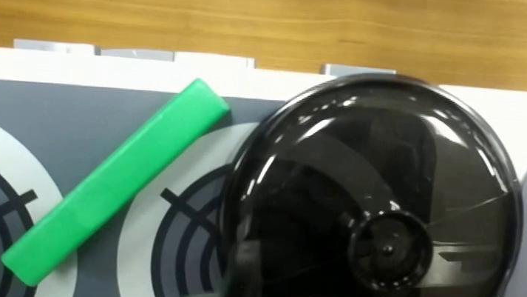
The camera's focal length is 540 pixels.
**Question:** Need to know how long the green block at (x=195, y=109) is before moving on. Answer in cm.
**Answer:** 9.1

